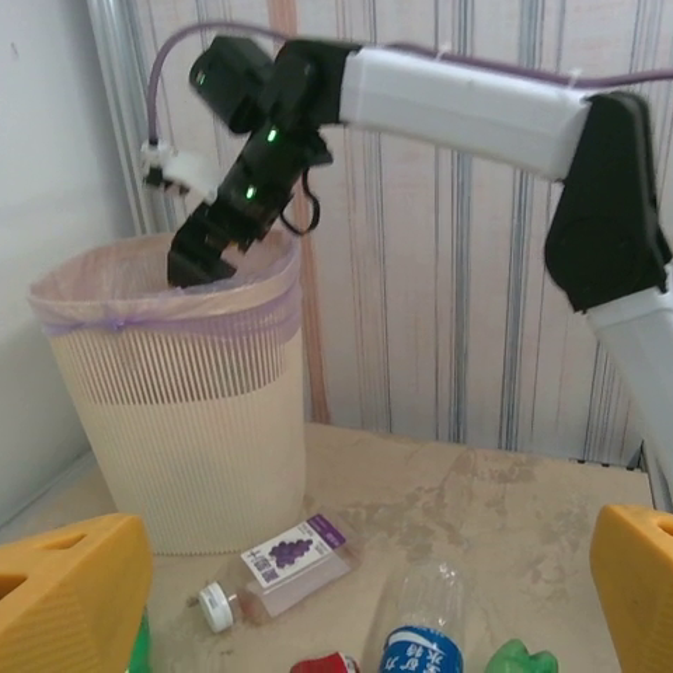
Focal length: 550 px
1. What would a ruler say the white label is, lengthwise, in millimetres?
91
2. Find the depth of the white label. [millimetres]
536
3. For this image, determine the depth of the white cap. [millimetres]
487
